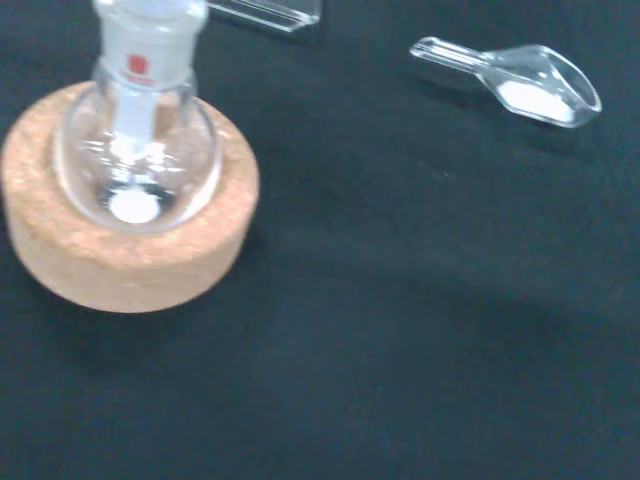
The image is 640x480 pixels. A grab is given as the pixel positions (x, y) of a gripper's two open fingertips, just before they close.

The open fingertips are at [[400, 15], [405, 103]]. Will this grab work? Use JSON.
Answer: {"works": false, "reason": "off_balance"}

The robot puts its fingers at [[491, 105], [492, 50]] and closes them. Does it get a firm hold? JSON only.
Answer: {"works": true}

